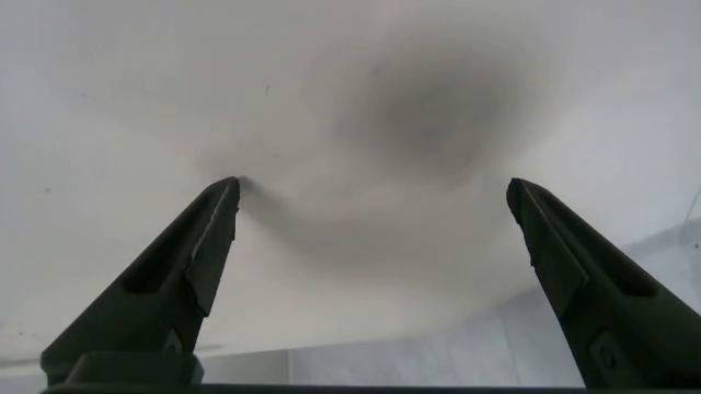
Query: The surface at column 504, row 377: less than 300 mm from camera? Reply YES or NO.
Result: NO.
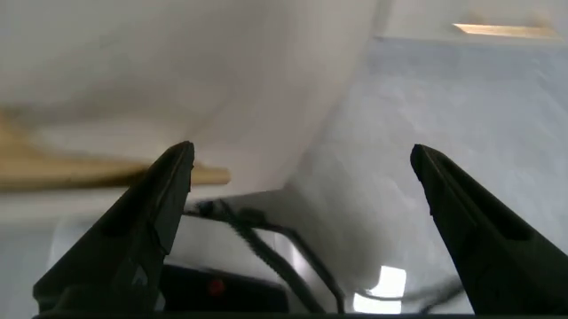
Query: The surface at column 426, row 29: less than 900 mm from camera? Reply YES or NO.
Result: YES.
